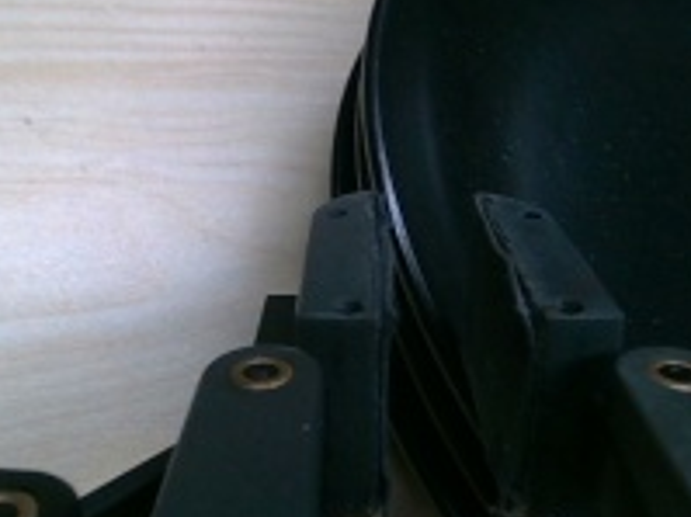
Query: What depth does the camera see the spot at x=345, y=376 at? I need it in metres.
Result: 0.078m.
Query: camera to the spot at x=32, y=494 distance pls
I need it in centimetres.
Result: 6.2cm.
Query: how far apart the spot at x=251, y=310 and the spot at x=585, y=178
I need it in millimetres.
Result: 89mm.
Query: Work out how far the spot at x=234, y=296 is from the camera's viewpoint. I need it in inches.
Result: 6.3in.
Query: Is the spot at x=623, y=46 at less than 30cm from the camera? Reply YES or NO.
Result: YES.
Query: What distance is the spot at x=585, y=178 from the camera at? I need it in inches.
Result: 7.3in.
